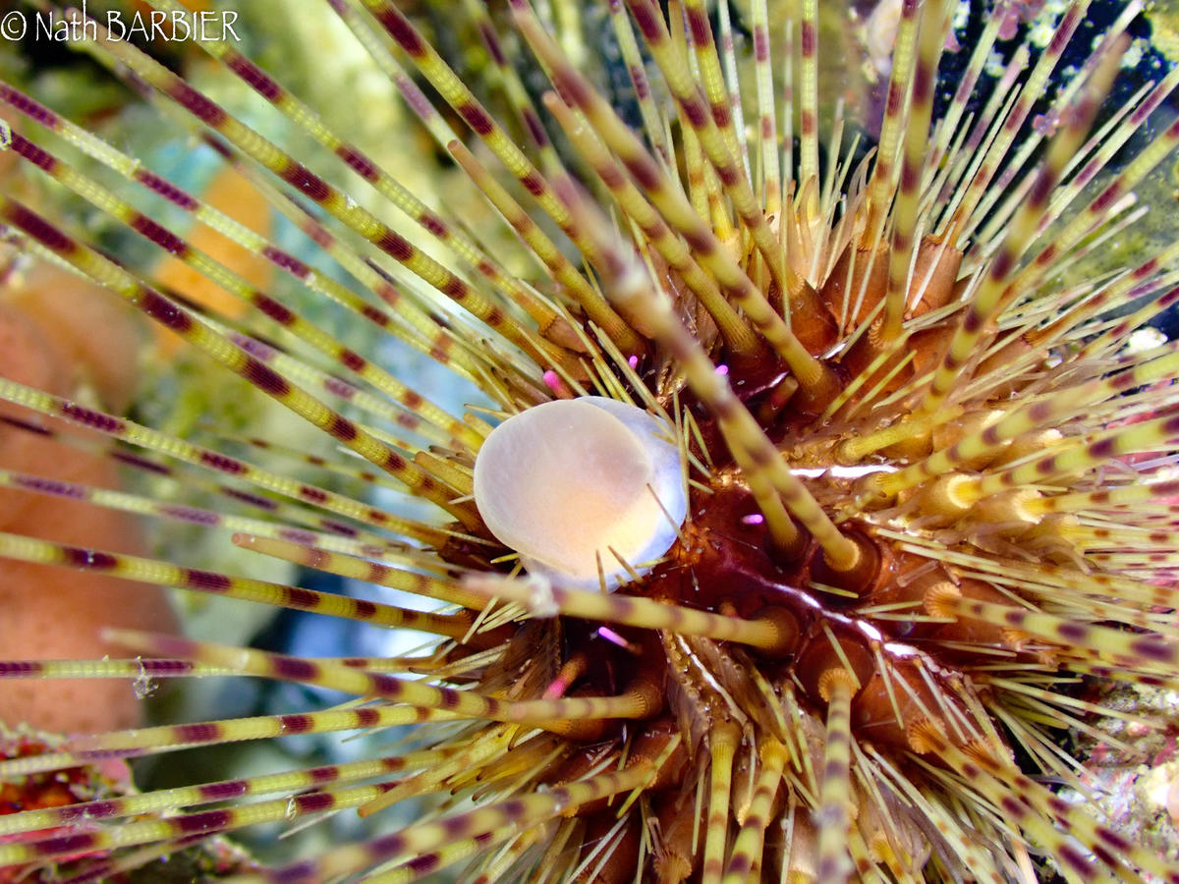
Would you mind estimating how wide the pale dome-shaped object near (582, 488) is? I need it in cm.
1.2

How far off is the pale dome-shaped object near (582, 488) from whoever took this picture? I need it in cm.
6.7

